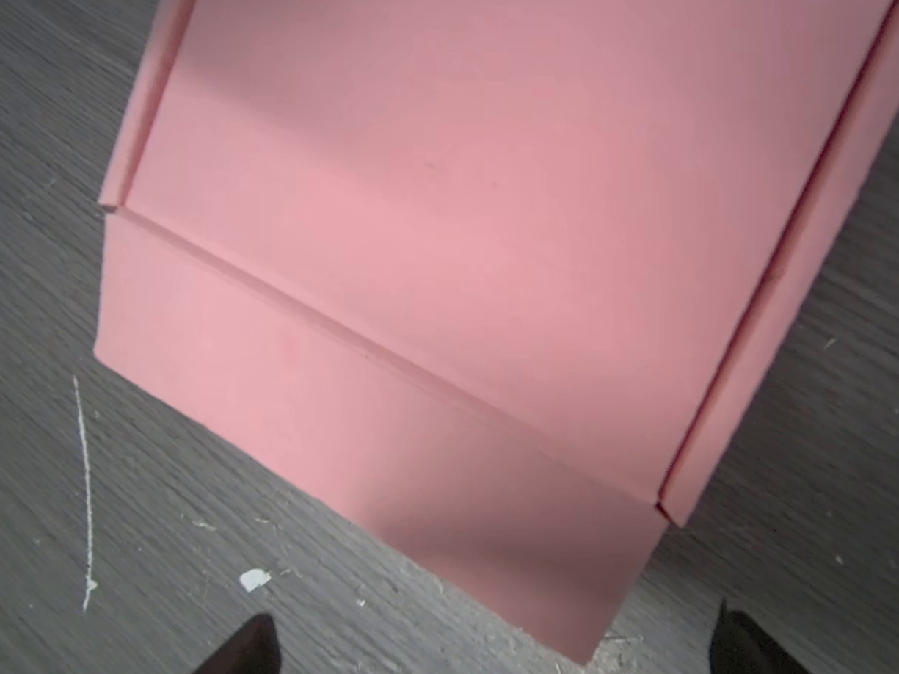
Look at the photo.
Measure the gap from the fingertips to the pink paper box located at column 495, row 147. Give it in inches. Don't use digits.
Four inches.
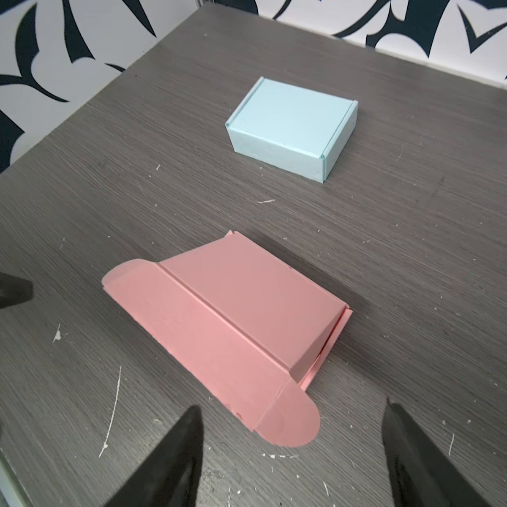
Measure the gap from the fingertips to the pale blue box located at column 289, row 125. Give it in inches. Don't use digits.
Fourteen inches.
